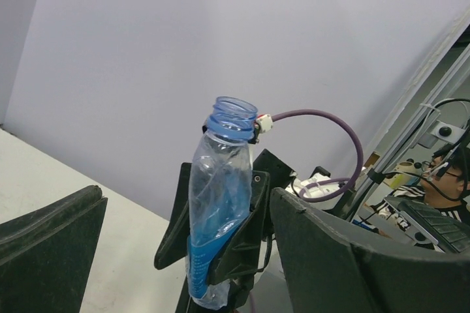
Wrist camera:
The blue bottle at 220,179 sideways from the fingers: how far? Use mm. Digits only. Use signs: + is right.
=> +22
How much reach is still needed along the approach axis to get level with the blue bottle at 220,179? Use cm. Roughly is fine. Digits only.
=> 3
